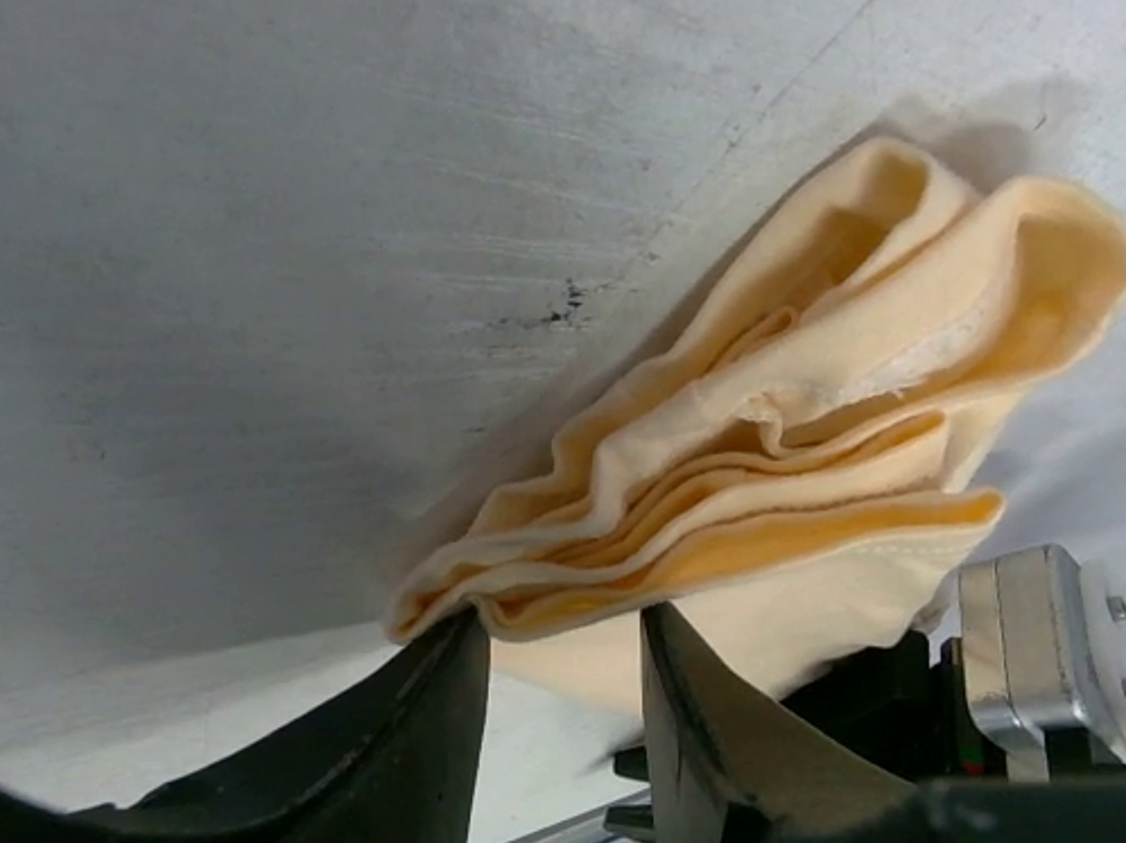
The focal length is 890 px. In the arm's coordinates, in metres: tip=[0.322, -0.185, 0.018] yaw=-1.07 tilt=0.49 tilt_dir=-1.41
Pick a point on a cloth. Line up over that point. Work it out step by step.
Cloth: at (769, 478)
Where the gripper would land: (540, 571)
Offset right in the picture ~ 0.030 m
Offset up in the picture ~ 0.032 m
Picture right, in the arm's axes = (cos(yaw), sin(yaw)) = (cos(-1.07), sin(-1.07)) = (0.480, -0.877)
Picture up, in the arm's axes = (-sin(yaw), cos(yaw)) = (0.877, 0.480)
Move = offset right * picture right + offset up * picture up = 0.030 * (0.480, -0.877) + 0.032 * (0.877, 0.480) = (0.042, -0.011) m
Target = tip + move = (0.322, -0.185) + (0.042, -0.011) = (0.364, -0.196) m
Distance to move = sqrt(0.042**2 + (-0.011)**2) = 0.043 m
Lined up before moving (within 0.02 m)? 0.043 >= 0.02, so no
